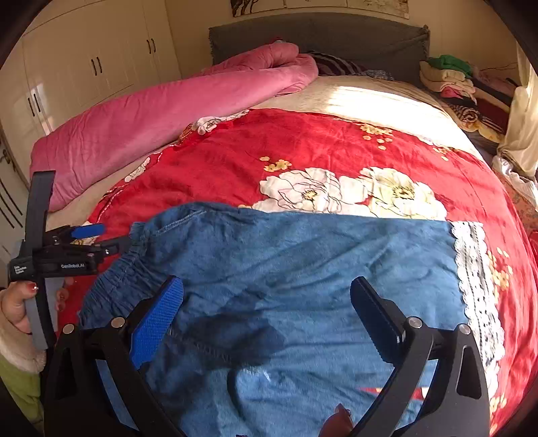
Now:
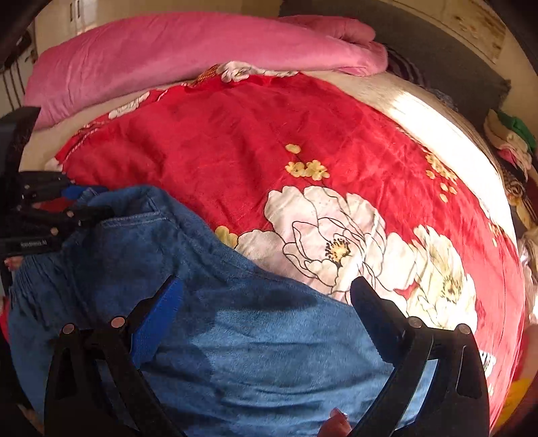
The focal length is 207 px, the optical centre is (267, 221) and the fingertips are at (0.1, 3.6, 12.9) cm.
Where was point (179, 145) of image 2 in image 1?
[195, 178]
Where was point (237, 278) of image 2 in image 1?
[258, 218]
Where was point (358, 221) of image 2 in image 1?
[316, 179]
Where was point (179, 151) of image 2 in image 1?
[197, 181]
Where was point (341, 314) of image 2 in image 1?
[322, 217]
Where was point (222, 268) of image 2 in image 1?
[248, 217]
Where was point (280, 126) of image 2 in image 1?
[251, 150]
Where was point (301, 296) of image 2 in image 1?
[295, 215]
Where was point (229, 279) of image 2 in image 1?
[255, 219]
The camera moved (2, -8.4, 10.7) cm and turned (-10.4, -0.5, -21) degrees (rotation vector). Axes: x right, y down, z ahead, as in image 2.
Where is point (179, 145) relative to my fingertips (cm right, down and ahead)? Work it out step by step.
Match in image 1: (195, 178)
Lens distortion: too large to triangulate
Estimated depth: about 19.6 cm
Right of the camera: about -9.4 cm
Down from the camera: about -8.1 cm
Offset = (right, down, depth) - fingertips = (-9.4, -8.1, 19.6) - (0.1, 3.6, 12.9) = (-9.5, -11.7, 6.7) cm
Between the fingers? no
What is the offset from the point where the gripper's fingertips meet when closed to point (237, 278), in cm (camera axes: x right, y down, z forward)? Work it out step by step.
Match in image 1: (258, 218)
Lens distortion: small
Without the rotation = (258, 218) rotated by (10.4, 0.5, 21) degrees = (268, 178)
Shift in y = 178 - 278 = -100 px
Pixels from centre = 178 - 221 = -43 px
Depth = (focal length * move down - pixels from centre * move ahead) / shift = (207 * (-8.4) - (-43) * 10.7) / (-100) = (-1738.8 - (-460.1)) / (-100) = -1278.7 / (-100) = 12.8 cm
Right of the camera: about -1.9 cm
Down from the camera: about 3.7 cm
Offset = (right, down, depth) - fingertips = (-1.9, 3.7, 12.8) - (0.1, 3.6, 12.9) = (-2.0, 0.1, -0.1) cm
Between the fingers? maybe
